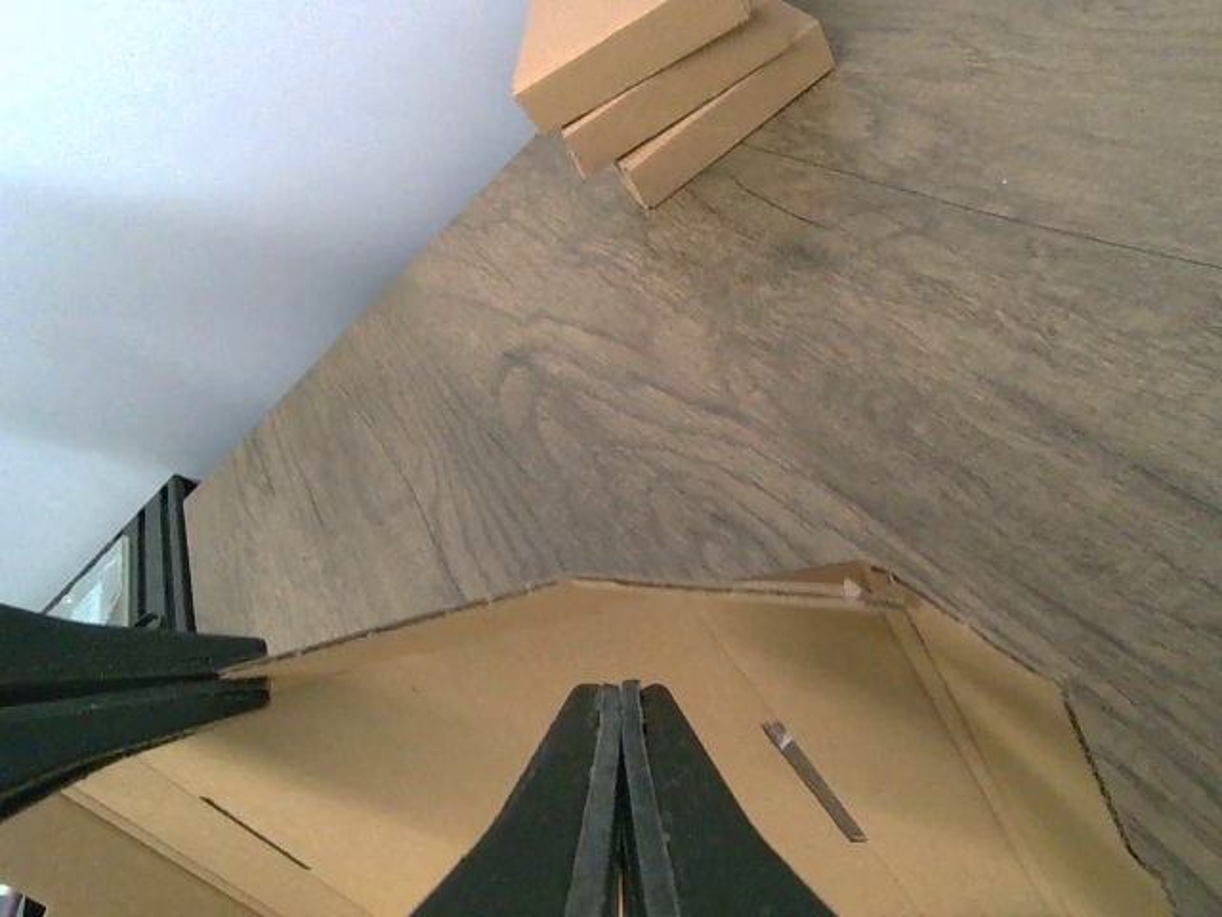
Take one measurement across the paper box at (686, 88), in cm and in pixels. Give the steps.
Actual span ≈ 2.6 cm
Edges: (671, 65), (697, 105)
Span in pixels = √((697 − 671)² + (105 − 65)²) = 48 px
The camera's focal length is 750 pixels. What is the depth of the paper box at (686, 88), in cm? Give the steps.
Distance from the camera = focal length × actual span / span in pixels = 750 × 2.6 / 48 = 40.6 cm
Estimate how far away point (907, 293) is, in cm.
31.7
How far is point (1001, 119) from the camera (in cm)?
33.9
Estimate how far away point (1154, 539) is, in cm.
21.9
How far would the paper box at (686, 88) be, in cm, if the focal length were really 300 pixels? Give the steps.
Distance from the camera = focal length × actual span / span in pixels = 300 × 2.6 / 48 = 16.2 cm
